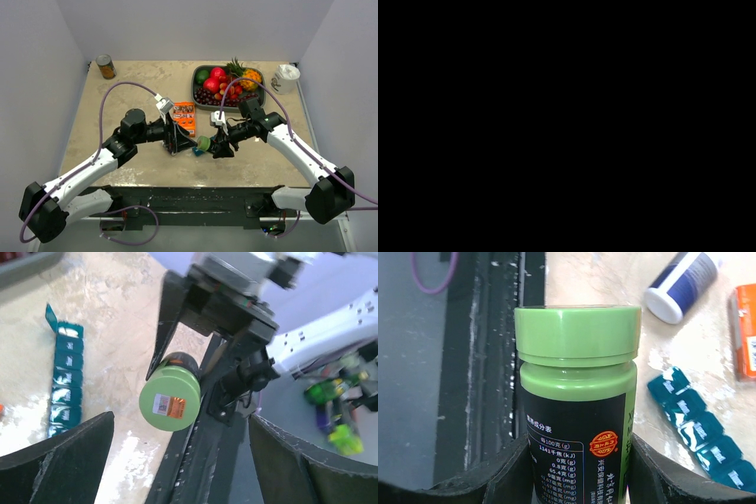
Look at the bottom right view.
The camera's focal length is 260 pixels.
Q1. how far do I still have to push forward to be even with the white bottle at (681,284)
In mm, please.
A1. 176 mm

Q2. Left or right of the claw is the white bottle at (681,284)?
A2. right

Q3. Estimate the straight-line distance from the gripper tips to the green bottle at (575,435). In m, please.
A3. 0.053 m

